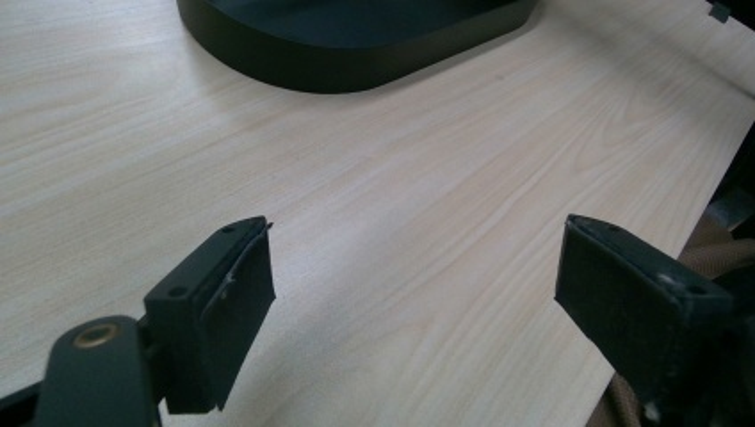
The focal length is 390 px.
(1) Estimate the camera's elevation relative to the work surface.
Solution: 0.147 m.
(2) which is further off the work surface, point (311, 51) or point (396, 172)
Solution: Point (311, 51).
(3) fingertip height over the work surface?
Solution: 0.053 m.
